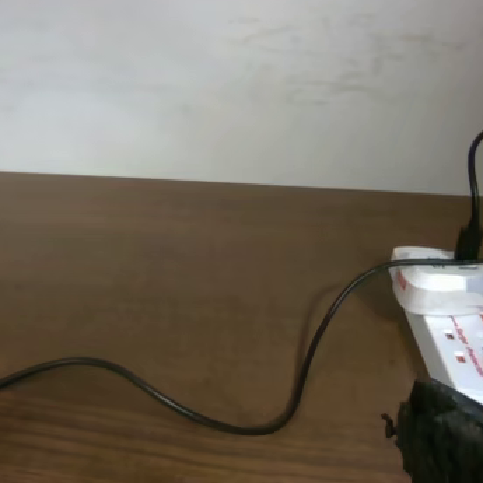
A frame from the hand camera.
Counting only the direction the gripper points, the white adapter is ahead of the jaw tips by 17 cm.
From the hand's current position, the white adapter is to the right.
